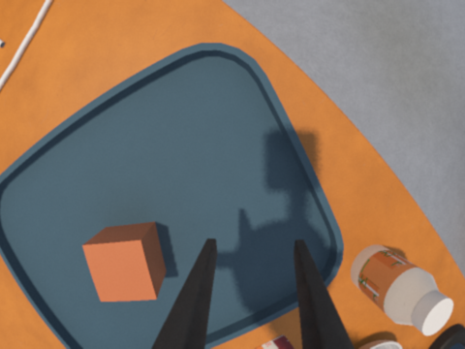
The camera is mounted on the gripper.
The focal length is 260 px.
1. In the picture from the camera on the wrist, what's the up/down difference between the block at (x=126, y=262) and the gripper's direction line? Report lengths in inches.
down: 1.3 in
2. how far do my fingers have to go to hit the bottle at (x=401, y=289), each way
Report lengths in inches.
right: 4.1 in, down: 2.4 in, forward: 0.6 in
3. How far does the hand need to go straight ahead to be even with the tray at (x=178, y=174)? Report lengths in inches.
3.1 in
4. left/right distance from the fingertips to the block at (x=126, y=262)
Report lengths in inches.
left: 3.2 in
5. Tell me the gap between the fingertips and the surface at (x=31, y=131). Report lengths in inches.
8.1 in
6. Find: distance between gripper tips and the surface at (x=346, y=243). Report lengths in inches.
5.2 in
